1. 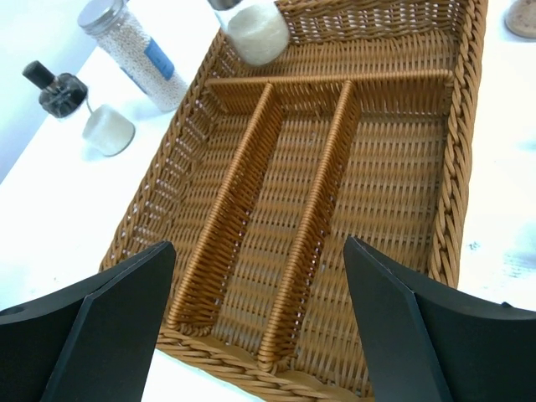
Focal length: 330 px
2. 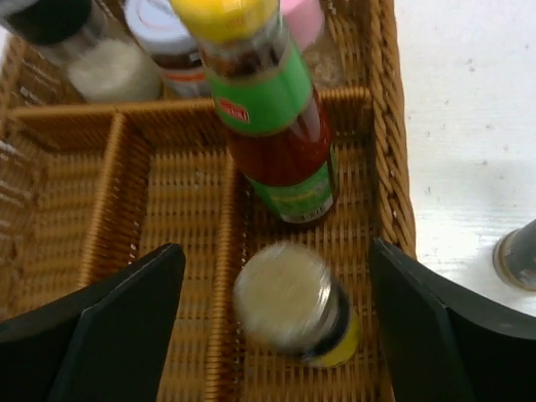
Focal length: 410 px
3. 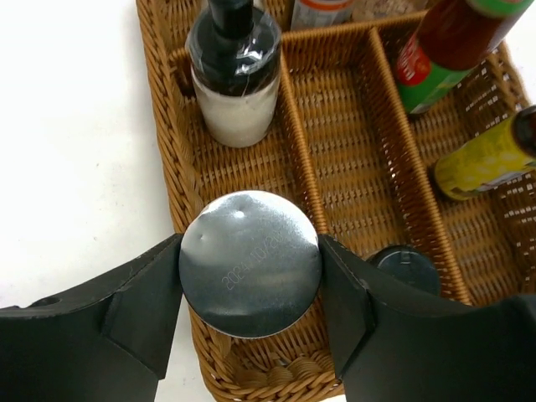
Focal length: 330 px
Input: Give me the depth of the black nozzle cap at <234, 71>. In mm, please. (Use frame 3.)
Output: ~198 millimeters
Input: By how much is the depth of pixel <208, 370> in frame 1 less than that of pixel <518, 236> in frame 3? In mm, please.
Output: 51 millimeters
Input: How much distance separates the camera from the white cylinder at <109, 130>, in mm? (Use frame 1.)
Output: ~459 millimeters
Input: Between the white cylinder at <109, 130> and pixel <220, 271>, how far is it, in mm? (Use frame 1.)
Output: ~289 millimeters
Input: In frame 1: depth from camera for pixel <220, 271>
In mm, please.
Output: ~305 millimeters
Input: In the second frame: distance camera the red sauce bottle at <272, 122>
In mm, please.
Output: ~161 millimeters
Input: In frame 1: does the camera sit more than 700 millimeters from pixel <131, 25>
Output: No
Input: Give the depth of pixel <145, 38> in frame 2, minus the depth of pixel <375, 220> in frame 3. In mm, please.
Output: -51 millimeters
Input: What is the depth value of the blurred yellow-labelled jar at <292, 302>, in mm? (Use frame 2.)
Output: ~116 millimeters
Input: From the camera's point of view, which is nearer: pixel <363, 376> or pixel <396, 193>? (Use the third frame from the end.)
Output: Pixel <363, 376>
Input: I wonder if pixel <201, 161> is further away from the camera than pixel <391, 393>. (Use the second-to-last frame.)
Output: Yes
